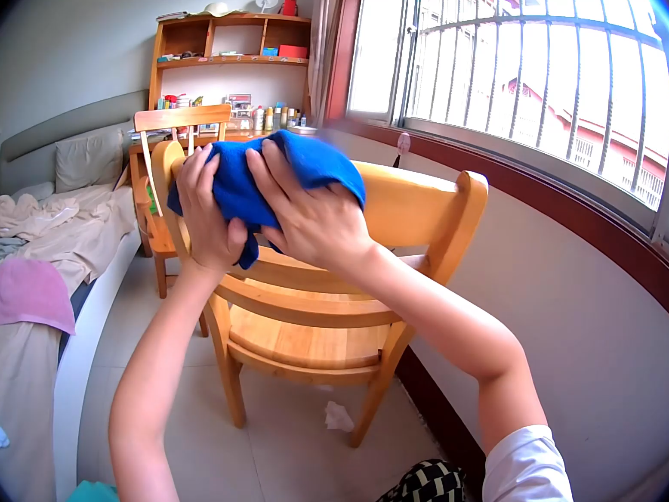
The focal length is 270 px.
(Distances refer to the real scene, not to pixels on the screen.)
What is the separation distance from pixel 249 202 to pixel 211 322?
1.263 feet

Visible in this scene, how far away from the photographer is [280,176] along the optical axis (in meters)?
0.226

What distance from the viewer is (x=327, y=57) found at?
4.684 feet

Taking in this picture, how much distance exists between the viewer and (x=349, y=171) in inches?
8.89

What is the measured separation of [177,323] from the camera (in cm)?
24.4

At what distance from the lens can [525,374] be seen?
0.758 feet

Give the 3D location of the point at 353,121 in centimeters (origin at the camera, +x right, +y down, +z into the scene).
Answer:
(11.4, -76.4, 143.9)

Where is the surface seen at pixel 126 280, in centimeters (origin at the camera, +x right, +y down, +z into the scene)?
(-112.9, 15.5, 111.0)

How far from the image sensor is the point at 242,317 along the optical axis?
2.036 feet

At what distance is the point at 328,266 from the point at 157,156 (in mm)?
256

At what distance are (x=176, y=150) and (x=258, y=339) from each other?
437 millimetres

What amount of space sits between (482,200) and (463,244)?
62 millimetres

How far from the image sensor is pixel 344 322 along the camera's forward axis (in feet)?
1.451

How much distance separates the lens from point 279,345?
56.4 cm

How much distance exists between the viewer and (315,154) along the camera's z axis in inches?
8.52

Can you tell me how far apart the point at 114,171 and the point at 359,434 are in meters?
2.055

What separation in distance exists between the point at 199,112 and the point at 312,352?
1243 mm

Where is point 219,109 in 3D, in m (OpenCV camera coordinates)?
(-0.597, -0.736, 1.141)
